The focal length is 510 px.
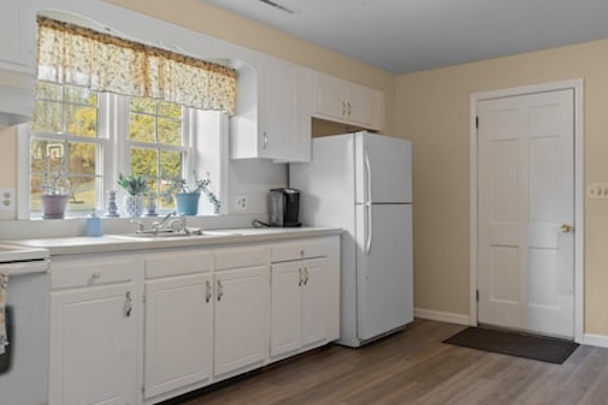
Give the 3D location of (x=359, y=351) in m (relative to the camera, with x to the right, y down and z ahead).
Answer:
(0.42, 1.12, 3.82)

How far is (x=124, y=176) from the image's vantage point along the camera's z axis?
327 cm

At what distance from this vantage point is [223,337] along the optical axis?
120 inches

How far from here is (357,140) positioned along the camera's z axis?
389 cm

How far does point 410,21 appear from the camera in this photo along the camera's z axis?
3.58 metres

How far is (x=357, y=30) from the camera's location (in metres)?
3.82

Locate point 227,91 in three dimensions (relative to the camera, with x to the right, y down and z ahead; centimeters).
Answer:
(-53, -79, 367)

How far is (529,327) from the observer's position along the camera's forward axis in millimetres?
4188

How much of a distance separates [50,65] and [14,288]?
1.24m

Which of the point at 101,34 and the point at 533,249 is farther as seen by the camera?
the point at 533,249

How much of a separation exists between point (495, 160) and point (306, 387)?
101 inches

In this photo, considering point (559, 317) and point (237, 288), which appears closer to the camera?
point (237, 288)

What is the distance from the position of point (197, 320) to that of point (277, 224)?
127 centimetres

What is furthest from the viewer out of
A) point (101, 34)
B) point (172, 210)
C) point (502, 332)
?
point (502, 332)

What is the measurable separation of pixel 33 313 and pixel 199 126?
192 centimetres

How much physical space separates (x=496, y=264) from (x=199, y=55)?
2.99 m

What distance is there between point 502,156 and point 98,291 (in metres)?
3.37

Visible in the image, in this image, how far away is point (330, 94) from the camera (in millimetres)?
4313

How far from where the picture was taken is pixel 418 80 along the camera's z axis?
16.1ft

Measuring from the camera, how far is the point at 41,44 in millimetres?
2743

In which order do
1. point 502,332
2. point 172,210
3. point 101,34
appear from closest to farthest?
point 101,34, point 172,210, point 502,332

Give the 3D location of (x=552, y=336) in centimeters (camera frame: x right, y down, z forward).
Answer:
(205, 111, 407)

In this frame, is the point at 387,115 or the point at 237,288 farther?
the point at 387,115
